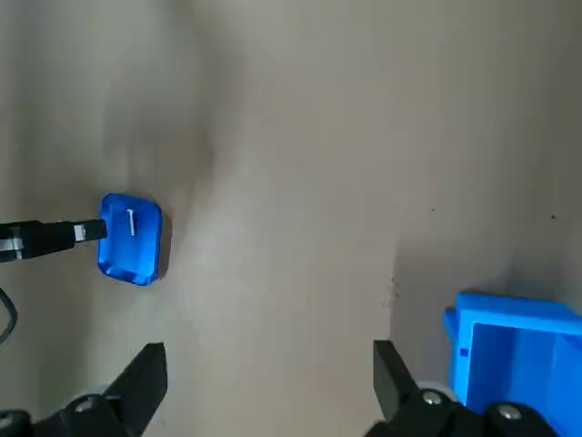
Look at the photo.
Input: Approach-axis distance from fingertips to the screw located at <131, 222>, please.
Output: 10.8 inches.
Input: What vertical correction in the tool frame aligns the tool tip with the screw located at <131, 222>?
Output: Up: 0.8 inches.
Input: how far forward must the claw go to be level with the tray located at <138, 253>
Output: 10.9 inches.
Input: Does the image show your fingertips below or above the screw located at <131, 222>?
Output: Below.
